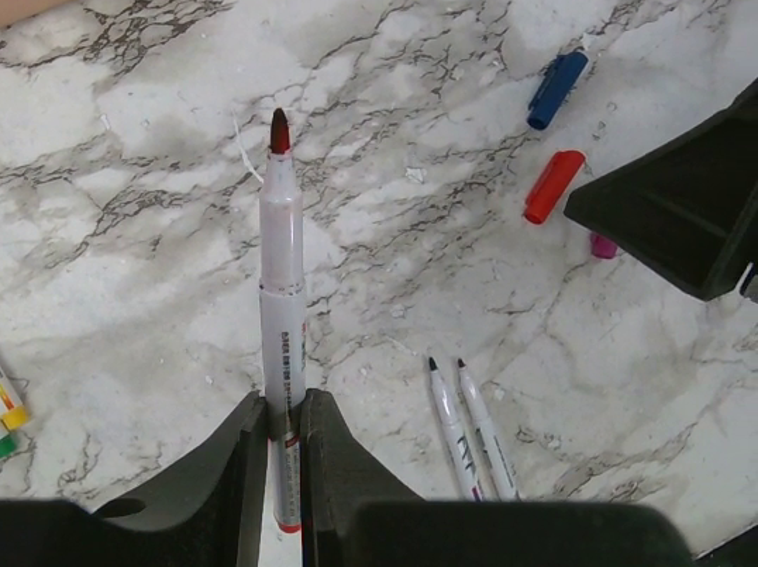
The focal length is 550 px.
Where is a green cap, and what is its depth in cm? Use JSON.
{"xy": [4, 446], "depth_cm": 23.6}
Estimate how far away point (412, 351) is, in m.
0.282
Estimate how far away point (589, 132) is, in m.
0.295
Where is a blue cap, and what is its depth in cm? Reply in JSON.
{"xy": [565, 68], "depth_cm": 27.8}
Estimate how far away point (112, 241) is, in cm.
24.6
